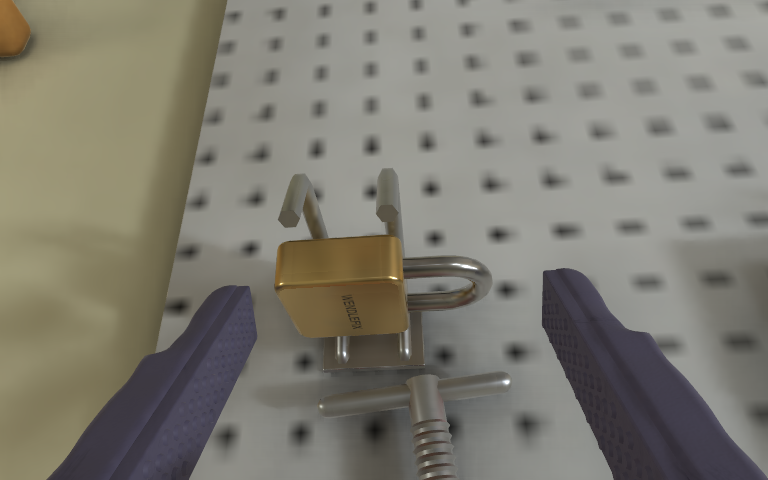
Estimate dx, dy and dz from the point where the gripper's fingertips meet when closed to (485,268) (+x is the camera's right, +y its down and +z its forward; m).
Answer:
(0.026, -0.010, 0.003)

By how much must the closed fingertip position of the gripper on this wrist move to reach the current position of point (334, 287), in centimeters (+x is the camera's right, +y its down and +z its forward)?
(-1.7, -0.5, -0.6)

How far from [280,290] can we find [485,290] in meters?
0.060

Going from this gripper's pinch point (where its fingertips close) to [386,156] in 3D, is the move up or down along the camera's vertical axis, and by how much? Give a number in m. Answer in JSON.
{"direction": "up", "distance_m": 0.055}

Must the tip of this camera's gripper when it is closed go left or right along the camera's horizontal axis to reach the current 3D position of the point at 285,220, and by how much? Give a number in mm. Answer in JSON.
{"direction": "left", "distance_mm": 25}

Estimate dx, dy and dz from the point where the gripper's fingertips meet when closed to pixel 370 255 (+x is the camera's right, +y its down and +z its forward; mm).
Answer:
(-7, -14, -5)

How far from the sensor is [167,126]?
315mm

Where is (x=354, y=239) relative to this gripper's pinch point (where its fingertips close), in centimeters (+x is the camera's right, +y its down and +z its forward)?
(-1.2, -1.8, -0.1)

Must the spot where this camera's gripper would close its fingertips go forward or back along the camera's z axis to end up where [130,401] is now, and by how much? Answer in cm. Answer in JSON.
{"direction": "back", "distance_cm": 5.4}

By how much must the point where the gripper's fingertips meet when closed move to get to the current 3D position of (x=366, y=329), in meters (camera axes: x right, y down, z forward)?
(-0.009, 0.010, 0.021)

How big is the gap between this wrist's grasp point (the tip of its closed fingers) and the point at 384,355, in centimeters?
4.7

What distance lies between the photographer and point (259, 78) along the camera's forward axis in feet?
0.975

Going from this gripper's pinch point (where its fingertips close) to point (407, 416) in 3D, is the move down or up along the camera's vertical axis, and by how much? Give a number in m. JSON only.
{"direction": "down", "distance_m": 0.041}

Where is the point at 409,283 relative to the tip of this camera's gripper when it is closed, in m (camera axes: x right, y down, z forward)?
(0.006, -0.002, 0.060)

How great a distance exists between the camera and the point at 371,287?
162mm

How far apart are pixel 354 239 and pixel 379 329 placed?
0.122 ft

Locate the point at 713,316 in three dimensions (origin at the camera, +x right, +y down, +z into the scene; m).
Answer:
(0.117, 0.027, 0.211)

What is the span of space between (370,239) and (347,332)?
40 millimetres

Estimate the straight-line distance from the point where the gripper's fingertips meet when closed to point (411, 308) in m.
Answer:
0.021

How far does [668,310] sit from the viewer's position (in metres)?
0.213
